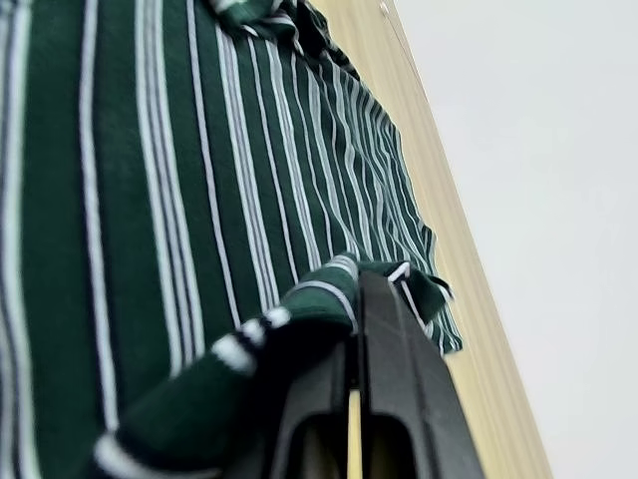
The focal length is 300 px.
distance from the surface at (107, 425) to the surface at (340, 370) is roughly 3.3 inches
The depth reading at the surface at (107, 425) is 3.7 inches.
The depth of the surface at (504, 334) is 23.6 inches.
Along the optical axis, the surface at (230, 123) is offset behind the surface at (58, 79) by 2.5 inches.
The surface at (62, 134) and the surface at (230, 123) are 3.3 inches apart.
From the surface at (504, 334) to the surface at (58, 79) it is 27.7 inches.
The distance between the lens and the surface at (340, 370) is 2.4 inches.
